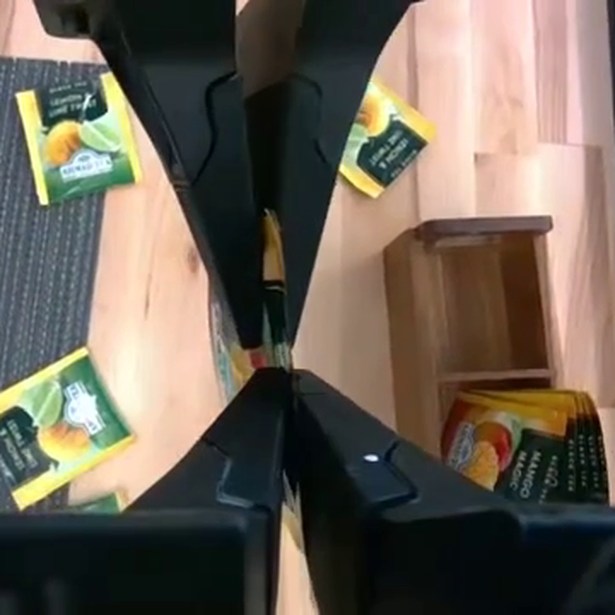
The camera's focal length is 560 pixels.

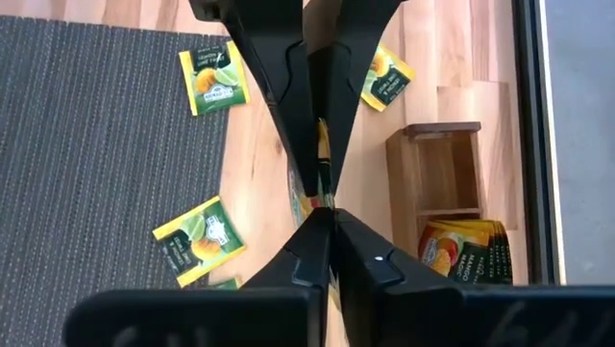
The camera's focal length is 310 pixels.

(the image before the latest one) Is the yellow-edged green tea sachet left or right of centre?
left
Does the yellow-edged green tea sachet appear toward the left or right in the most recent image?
left
